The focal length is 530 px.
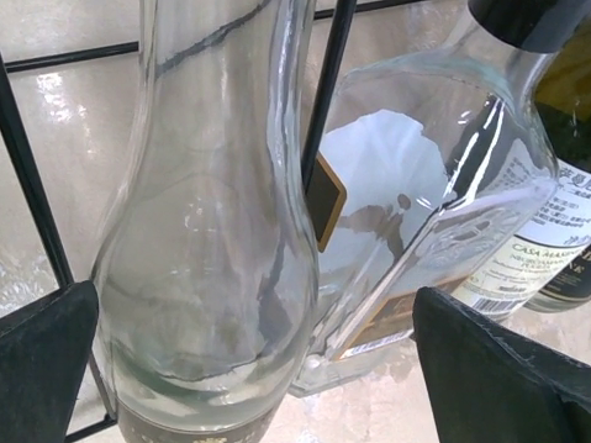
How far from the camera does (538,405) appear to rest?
7.9cm

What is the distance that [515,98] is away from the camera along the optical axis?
0.159 metres

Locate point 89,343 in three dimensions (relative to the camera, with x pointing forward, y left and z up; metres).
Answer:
(0.143, 0.056, -0.033)

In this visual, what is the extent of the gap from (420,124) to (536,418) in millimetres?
98

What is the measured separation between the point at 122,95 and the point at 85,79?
20 millimetres

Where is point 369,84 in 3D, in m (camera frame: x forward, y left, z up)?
(0.169, -0.023, 0.044)

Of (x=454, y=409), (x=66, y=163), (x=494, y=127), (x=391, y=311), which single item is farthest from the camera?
(x=66, y=163)

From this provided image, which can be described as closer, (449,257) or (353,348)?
(449,257)

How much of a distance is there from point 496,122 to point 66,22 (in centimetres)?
22.0

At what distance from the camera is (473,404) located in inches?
4.11

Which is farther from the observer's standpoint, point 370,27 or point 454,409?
point 370,27

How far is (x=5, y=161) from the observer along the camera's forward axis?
0.264 metres

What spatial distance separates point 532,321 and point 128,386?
36.5cm

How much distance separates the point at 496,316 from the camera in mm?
299

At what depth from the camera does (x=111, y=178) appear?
28.7 cm

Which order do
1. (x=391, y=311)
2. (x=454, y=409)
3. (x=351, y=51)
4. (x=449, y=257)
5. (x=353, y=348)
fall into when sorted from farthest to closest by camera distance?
(x=351, y=51), (x=353, y=348), (x=391, y=311), (x=449, y=257), (x=454, y=409)

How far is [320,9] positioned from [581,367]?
279mm

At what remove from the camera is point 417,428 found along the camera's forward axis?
405 mm

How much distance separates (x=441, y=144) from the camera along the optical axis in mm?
162

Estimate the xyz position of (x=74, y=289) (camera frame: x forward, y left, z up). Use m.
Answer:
(0.134, 0.056, -0.017)

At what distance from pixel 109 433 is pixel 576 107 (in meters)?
0.290

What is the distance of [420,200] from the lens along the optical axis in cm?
17.2

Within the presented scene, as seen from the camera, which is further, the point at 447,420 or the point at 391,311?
the point at 391,311
